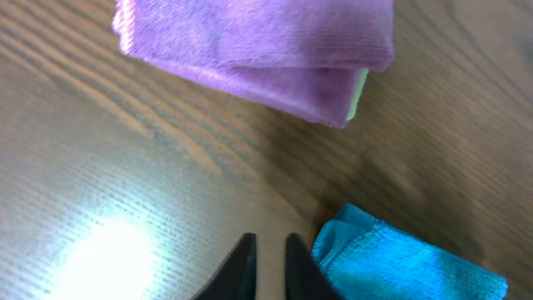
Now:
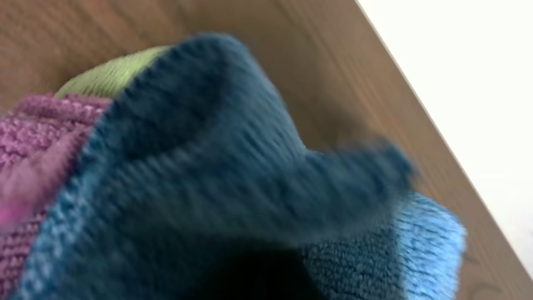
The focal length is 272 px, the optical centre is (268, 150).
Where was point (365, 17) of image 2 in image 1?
out of view
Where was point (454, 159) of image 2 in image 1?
out of view
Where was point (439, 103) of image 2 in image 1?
out of view
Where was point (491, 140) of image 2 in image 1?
out of view
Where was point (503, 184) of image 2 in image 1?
out of view
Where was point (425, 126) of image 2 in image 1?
out of view
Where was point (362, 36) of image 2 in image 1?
out of view
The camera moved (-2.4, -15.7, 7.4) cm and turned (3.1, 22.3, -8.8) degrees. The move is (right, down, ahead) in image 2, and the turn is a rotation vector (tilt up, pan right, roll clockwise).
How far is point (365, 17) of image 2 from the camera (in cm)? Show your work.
Match in image 1: out of view, so can't triangulate
Estimated depth ~ 22.7 cm
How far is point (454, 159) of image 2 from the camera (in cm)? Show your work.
Match in image 1: out of view, so can't triangulate
Estimated depth ~ 30.9 cm
